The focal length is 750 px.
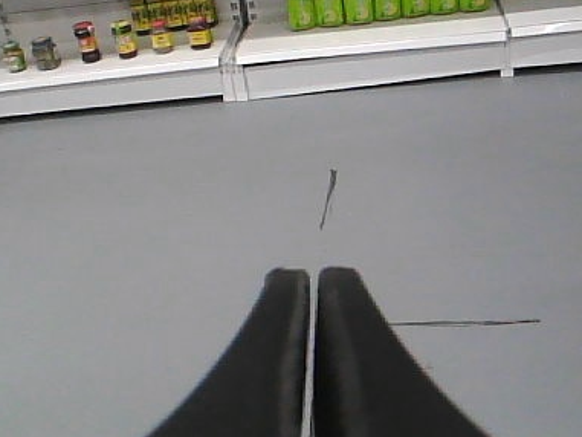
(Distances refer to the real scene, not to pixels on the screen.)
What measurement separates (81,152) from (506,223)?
1377 mm

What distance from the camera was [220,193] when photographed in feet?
6.824

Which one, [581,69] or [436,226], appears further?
[581,69]

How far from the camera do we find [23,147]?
2537mm

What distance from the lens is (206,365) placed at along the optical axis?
1507 mm

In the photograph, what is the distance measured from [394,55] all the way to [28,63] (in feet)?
4.435

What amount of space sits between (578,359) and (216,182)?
1104 millimetres

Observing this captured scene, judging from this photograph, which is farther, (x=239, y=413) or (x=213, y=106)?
(x=213, y=106)

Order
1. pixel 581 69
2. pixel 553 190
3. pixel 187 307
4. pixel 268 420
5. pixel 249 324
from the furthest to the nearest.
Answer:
pixel 581 69 > pixel 553 190 > pixel 187 307 > pixel 249 324 > pixel 268 420

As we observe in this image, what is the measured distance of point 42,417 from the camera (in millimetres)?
1461

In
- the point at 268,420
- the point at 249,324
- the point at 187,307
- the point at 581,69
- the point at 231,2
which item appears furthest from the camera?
the point at 231,2

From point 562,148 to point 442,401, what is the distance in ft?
6.747

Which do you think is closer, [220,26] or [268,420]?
[268,420]

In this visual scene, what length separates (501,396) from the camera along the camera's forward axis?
1332 millimetres

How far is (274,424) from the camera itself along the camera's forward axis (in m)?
0.077

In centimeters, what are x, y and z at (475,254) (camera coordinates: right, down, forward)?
(40.5, 7.9, 167.2)

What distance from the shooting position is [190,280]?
1.752 metres

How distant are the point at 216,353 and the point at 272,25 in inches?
61.63

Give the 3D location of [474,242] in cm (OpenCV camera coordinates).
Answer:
(41.2, 5.3, 171.1)

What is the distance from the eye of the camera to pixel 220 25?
2.821 meters

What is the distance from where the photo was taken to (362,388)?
84 mm

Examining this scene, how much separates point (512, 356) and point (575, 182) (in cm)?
63.9

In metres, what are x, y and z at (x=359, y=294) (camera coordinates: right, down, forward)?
(0.010, 0.011, 0.109)
